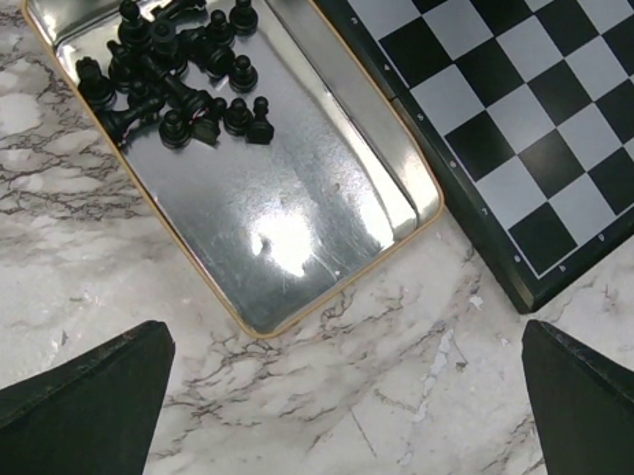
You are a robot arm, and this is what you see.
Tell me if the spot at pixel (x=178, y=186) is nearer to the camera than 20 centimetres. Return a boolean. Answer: False
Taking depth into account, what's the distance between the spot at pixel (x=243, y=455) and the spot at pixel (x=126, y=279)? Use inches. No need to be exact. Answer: I get 4 inches.
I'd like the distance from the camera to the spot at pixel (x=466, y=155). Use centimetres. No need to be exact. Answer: 33 centimetres or so.
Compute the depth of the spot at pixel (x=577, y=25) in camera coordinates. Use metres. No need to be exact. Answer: 0.35 metres from the camera.
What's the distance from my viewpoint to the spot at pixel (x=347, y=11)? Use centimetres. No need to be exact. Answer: It's about 33 centimetres away.
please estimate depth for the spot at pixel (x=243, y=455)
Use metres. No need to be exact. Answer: Estimated at 0.30 metres.
